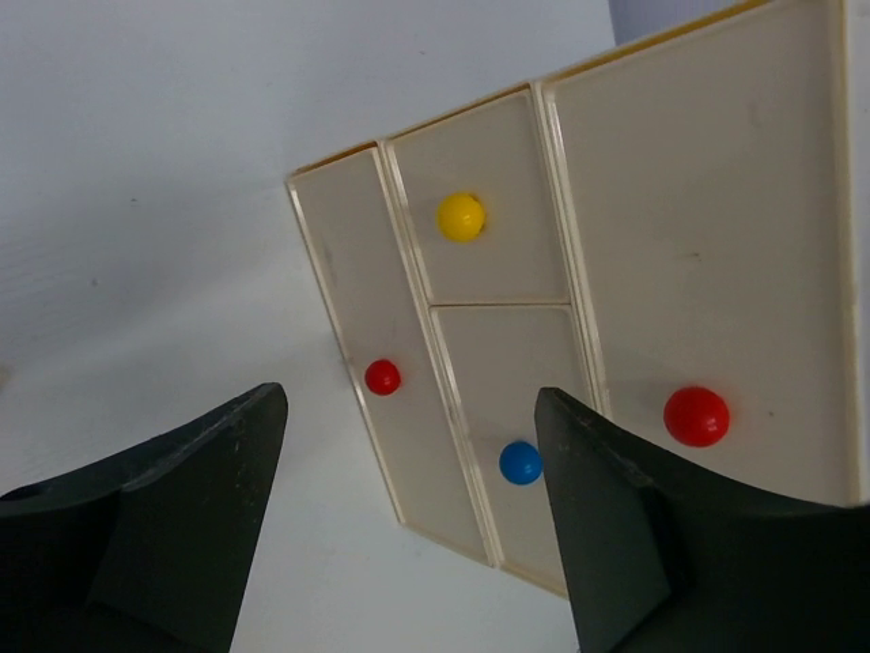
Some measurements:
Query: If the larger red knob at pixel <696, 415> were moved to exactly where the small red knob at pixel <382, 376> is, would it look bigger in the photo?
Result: No.
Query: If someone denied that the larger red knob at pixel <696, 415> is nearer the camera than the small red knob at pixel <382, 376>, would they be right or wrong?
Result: Wrong.
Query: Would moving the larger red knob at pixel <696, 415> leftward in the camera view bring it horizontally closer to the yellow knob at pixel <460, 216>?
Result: Yes.
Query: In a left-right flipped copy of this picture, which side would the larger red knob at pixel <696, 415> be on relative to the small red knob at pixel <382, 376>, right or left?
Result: Left.
